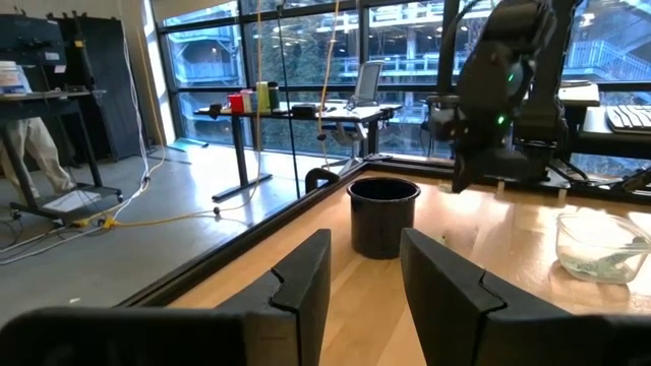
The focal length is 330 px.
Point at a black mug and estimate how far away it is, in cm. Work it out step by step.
Position in the image: (381, 216)
Edge pixels: (351, 218), (413, 218)
Size in the image = 413 - 351 = 62 px
Actual size ≈ 8.4 cm
Distance = focal length · actual size / size in the image = 330 · 8.4 / 62 = 44.7 cm
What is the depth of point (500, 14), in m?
0.408
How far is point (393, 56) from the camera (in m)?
3.062
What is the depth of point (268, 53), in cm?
350.7
